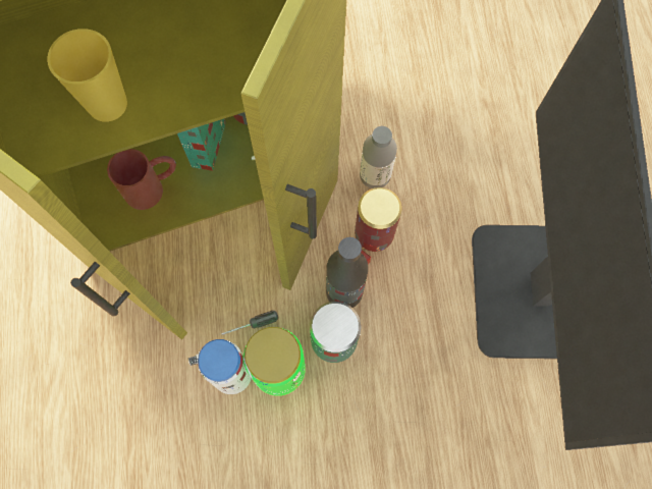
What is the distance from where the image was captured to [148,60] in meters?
0.91

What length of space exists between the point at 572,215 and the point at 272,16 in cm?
47.3

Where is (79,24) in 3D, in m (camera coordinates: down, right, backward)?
(-0.290, -0.324, -0.928)

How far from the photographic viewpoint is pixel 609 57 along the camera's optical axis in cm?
80.3

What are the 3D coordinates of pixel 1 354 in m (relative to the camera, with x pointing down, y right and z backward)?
(0.172, -0.509, -1.103)

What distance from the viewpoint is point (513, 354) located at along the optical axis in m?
1.10

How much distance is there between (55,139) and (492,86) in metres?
0.75

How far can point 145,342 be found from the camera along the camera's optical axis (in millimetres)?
1110

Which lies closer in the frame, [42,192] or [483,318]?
[42,192]

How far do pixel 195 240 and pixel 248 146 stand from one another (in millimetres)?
188

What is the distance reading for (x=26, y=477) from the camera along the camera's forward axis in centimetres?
104.7

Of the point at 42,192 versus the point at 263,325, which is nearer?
the point at 42,192

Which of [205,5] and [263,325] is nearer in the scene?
[205,5]

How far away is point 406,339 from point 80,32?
2.120 feet

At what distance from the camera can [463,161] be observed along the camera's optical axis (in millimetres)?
1209

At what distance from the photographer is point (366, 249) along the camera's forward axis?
3.778ft

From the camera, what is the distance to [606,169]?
808 mm
